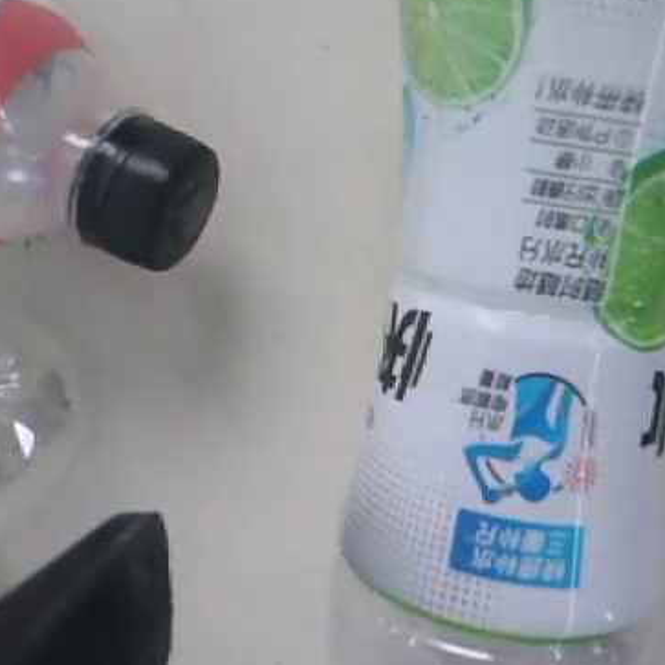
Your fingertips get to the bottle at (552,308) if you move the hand 2 centimetres right, 2 centimetres up and 5 centimetres forward.
